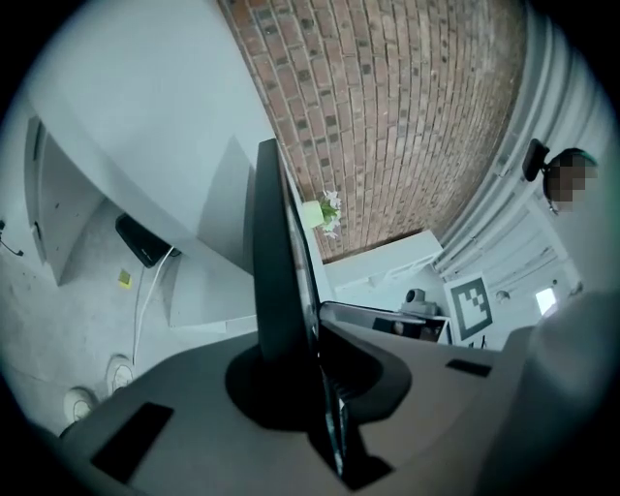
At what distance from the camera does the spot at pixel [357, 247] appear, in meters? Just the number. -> 1.411
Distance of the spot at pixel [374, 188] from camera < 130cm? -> yes
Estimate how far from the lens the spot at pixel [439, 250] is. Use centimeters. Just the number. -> 118.0
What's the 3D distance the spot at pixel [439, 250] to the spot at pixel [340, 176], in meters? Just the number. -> 1.287
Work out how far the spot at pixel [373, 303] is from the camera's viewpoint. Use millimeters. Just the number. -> 2176
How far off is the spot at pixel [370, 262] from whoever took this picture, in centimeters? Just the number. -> 130.1
